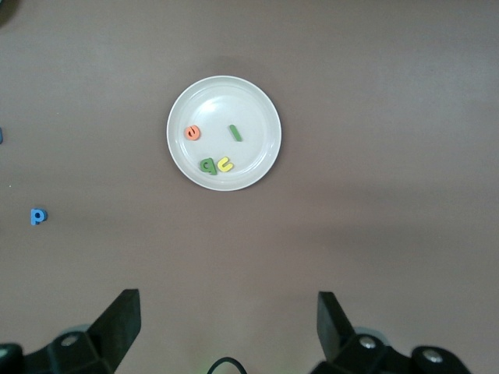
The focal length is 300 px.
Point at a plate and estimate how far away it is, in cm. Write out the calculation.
Position in the image: (224, 124)
Opposite edges: (166, 133), (281, 133)
Apparent size = 281 - 166 = 115 px
Real size ≈ 19.8 cm
Depth = focal length * real size / apparent size = 300 * 19.8 / 115 = 51.7 cm
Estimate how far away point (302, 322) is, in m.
0.64
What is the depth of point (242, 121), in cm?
53.7
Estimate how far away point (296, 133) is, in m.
0.55
